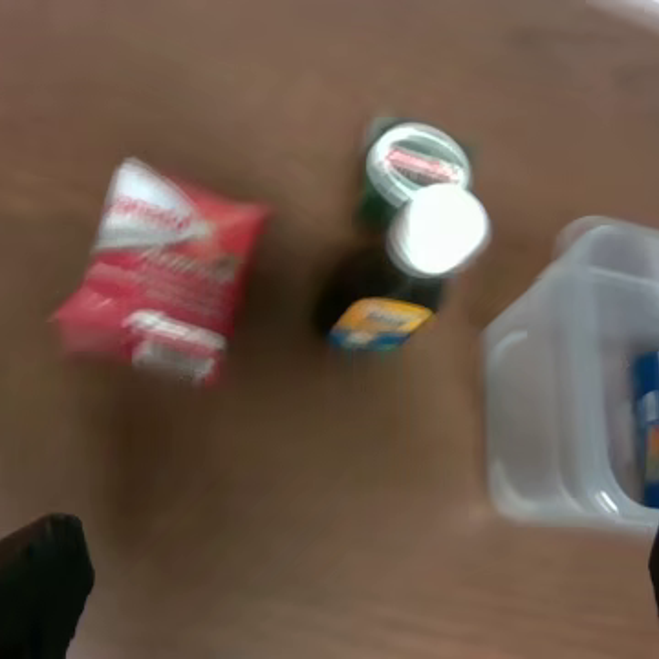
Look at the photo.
Best lateral move for the gripper to line up with the dark bottle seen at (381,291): right.
The displacement taking the container seen at (641,290) to the dark bottle seen at (381,291), expressed in the camera's left/right, up/down and forward/back, is 5.4 in left, 0.2 in down and 2.2 in back.
